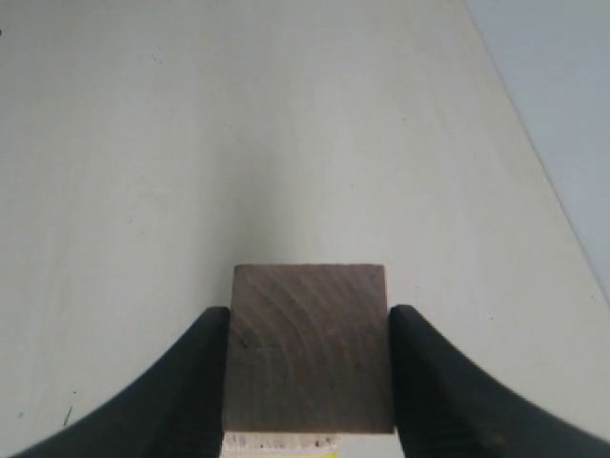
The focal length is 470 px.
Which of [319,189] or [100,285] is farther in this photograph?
[319,189]

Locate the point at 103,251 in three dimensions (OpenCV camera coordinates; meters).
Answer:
(-0.179, 0.036, 0.423)

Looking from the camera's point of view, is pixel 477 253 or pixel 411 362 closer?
pixel 411 362

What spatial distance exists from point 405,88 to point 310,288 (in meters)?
0.522

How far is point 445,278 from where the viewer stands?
1.498 ft

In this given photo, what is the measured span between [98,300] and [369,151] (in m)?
0.312

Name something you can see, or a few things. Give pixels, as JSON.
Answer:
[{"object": "smallest pale cube", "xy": [310, 348]}]

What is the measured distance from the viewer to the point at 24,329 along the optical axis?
0.379m

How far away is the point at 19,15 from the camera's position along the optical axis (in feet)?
1.842

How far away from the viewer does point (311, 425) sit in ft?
0.334

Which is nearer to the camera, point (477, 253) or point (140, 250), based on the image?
point (140, 250)

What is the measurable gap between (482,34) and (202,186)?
17.68 inches

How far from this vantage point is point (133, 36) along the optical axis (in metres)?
0.568

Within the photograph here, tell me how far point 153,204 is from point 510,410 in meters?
0.421

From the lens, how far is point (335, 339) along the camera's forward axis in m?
0.097

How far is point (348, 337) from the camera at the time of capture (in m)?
0.108

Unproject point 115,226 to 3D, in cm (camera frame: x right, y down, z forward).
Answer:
(-17.3, 1.4, 43.6)

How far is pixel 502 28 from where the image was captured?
1.995ft
